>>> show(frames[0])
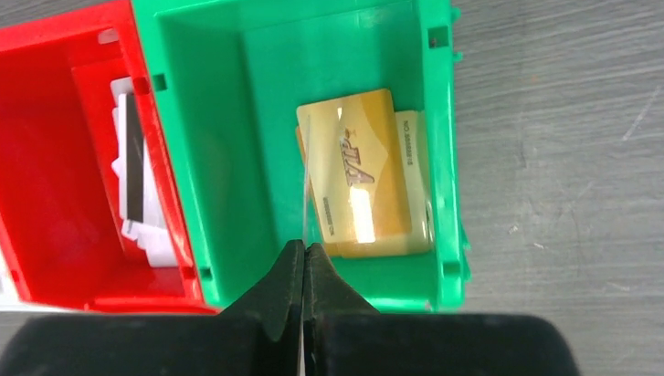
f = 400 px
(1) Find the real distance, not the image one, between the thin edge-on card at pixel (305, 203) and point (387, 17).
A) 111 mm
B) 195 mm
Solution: A
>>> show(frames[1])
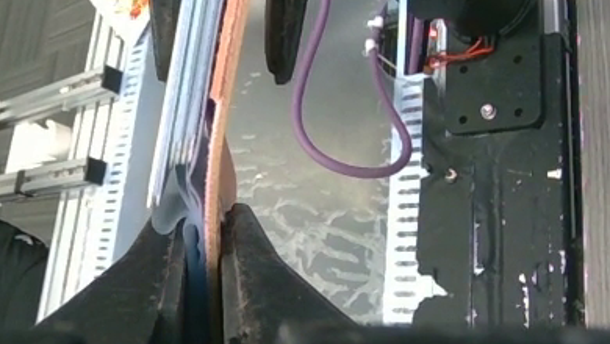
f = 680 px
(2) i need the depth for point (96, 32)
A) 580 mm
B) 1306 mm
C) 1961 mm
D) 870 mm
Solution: D
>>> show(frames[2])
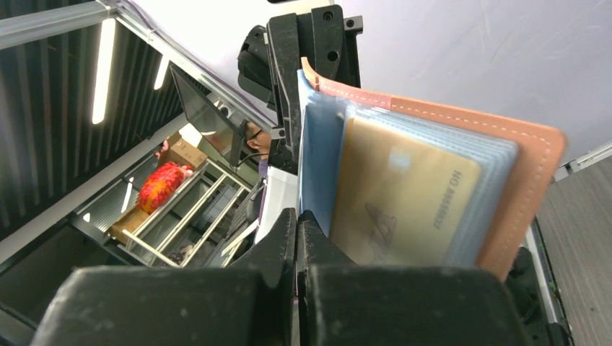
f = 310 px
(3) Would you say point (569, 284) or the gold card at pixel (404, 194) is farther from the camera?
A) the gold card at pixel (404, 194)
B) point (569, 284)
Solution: B
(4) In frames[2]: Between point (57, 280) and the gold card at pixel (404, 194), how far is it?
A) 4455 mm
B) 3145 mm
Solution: A
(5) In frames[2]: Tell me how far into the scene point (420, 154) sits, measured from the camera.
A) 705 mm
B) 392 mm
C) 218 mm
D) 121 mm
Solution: D
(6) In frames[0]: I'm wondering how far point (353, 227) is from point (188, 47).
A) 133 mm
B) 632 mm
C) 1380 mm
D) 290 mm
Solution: A
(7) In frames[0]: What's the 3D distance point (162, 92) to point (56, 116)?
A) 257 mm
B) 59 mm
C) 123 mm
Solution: C
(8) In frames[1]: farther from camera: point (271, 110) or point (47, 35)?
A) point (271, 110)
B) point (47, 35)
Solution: B
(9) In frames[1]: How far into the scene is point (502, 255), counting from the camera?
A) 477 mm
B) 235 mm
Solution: A
